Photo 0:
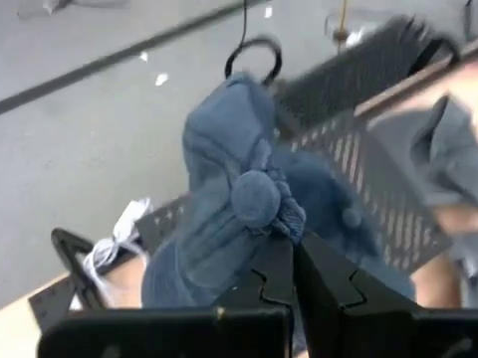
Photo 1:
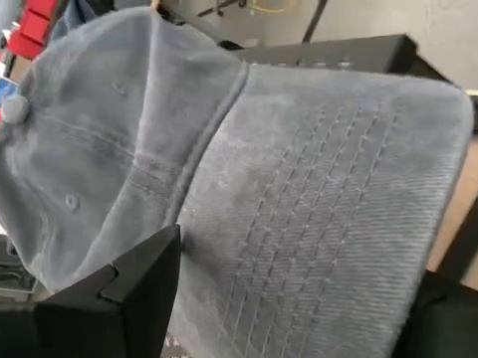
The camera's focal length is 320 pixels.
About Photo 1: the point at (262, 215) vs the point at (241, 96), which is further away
the point at (241, 96)
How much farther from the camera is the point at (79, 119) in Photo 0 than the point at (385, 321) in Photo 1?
1.45 metres
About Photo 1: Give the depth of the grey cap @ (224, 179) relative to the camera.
about 0.10 metres
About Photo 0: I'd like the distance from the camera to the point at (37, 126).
about 1.50 metres
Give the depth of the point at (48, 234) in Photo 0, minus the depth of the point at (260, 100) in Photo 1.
1.21 metres
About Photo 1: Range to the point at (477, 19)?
about 1.10 metres
